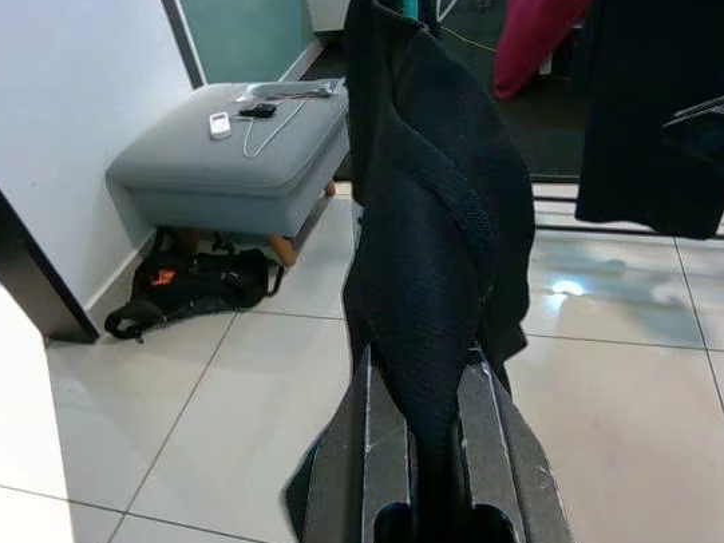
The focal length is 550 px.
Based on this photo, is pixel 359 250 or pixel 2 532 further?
pixel 2 532

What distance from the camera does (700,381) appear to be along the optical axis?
1.071 metres

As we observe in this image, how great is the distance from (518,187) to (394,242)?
39mm

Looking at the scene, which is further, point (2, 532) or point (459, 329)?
point (2, 532)

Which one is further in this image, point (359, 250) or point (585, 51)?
point (585, 51)

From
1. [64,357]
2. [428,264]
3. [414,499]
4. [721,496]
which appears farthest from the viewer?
[64,357]

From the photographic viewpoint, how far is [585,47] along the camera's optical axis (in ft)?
3.549

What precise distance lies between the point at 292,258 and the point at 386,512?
4.415 feet

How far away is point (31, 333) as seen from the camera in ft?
4.380

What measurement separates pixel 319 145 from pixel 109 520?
895 mm

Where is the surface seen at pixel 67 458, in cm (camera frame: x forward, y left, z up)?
(105.6, 57.0, -36.2)

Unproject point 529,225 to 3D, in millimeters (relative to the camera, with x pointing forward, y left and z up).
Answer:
(124, -39, 11)

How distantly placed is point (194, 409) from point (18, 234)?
0.496m

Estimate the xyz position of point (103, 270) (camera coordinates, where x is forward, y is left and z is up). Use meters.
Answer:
(1.312, 0.620, 0.002)

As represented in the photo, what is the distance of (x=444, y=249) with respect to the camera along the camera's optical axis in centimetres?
9.2

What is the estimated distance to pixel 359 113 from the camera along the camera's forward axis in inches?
6.51

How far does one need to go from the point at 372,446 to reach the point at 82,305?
53.11 inches

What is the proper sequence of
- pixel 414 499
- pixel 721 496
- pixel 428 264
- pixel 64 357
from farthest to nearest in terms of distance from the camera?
1. pixel 64 357
2. pixel 721 496
3. pixel 428 264
4. pixel 414 499

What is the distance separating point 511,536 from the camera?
6.2cm

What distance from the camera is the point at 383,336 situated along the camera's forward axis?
0.085 meters

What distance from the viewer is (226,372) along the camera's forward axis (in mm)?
1182

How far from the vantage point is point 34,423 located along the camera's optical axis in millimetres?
1118
